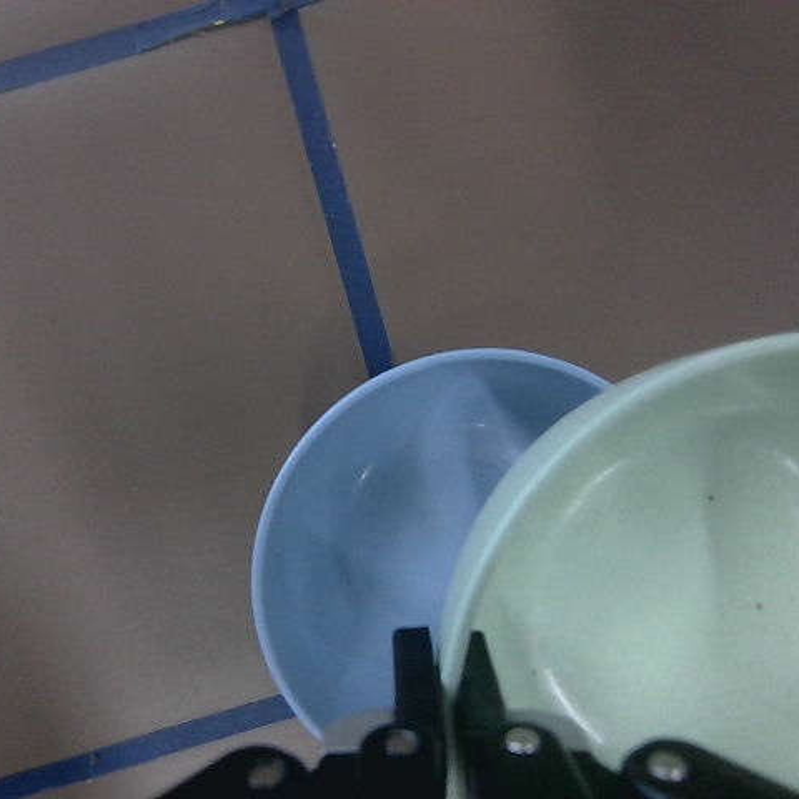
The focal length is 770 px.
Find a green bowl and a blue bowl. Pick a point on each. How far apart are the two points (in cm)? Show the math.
Green bowl: pixel (711, 550), depth ≈ 19.2 cm
Blue bowl: pixel (363, 550), depth ≈ 27.6 cm
Gap across the image ≈ 9.0 cm
Depth gap = 27.6 − 19.2 = 8.4 cm
Straight-line distance = √(gap across the image² + depth gap²) = √(9.0² + 8.4²) = 12.3 cm
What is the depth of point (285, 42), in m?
0.264
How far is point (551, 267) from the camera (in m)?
0.275
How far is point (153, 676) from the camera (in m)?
0.284
